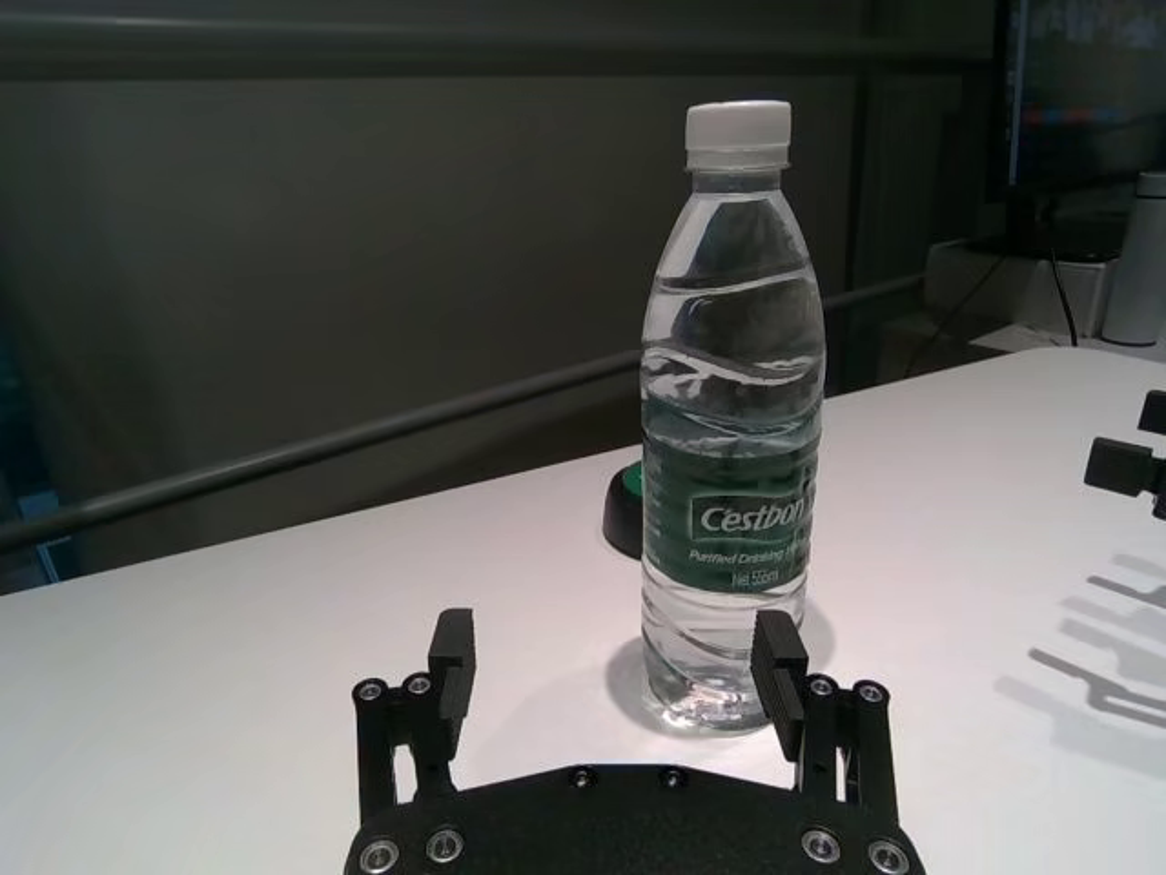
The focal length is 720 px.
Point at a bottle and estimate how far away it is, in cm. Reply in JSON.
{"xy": [735, 420], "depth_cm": 23.4}
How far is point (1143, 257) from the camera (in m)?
0.881
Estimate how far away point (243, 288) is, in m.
0.810
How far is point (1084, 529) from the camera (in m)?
0.400
